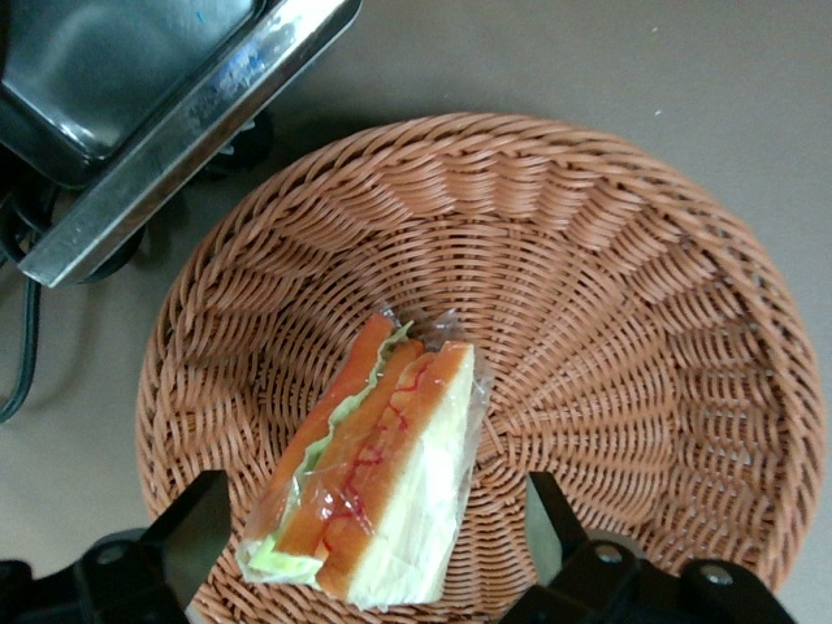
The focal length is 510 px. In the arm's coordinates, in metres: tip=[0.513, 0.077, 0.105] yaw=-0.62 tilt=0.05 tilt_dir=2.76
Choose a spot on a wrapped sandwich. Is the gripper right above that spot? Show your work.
Wrapped sandwich: at (377, 481)
Spot straight below the gripper: (382, 480)
Offset right in the image ≈ -0.001 m
Offset up in the image ≈ 0.000 m
Image right, in the arm's axes = (cos(yaw), sin(yaw)) = (cos(-0.62), sin(-0.62)) = (0.814, -0.581)
Image up, in the arm's axes = (-sin(yaw), cos(yaw)) = (0.581, 0.814)
Move = offset right × image right + offset up × image up = -0.001 × (0.814, -0.581) + 0.000 × (0.581, 0.814) = (-0.001, 0.001) m
Target = tip + move = (0.513, 0.077) + (-0.001, 0.001) = (0.512, 0.078) m
Distance to move = √((-0.001)² + 0.001²) = 0.001 m
Lined up (within 0.02 m)? 0.001 < 0.02, so yes
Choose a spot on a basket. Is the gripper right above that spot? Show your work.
Basket: at (623, 299)
Spot straight below the gripper: (382, 480)
Offset right in the image ≈ 0.106 m
Offset up in the image ≈ 0.046 m
Image right, in the arm's axes = (cos(yaw), sin(yaw)) = (cos(-0.62), sin(-0.62)) = (0.814, -0.581)
Image up, in the arm's axes = (-sin(yaw), cos(yaw)) = (0.581, 0.814)
Move = offset right × image right + offset up × image up = 0.106 × (0.814, -0.581) + 0.046 × (0.581, 0.814) = (0.113, -0.024) m
Target = tip + move = (0.513, 0.077) + (0.113, -0.024) = (0.626, 0.053) m
Distance to move = √(0.113² + (-0.024)²) = 0.116 m
Lined up (within 0.02 m)? 0.116 ≥ 0.02, so no
